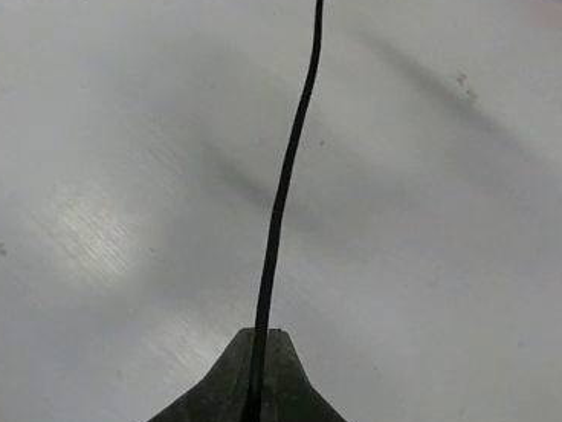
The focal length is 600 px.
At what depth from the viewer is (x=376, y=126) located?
1.397 ft

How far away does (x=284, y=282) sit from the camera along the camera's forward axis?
382 mm

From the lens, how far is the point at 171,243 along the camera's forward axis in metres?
0.389

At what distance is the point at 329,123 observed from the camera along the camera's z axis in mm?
426

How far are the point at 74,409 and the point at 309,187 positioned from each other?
0.668 feet

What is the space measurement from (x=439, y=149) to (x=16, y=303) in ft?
0.976

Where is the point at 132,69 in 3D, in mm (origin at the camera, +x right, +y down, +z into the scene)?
(-106, -99, 436)

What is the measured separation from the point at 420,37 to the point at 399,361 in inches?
9.47

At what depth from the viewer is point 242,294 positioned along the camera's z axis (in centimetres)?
37.8

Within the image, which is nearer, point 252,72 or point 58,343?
point 58,343

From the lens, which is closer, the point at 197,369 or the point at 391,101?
the point at 197,369

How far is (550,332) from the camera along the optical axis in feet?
1.228

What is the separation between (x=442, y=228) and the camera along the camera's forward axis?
0.399m

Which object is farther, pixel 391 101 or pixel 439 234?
pixel 391 101

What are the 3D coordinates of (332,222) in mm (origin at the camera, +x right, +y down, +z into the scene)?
(34, 8, 398)

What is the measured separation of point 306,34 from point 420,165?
130 mm

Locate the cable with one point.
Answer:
[290, 164]

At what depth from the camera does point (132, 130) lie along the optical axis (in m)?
0.418
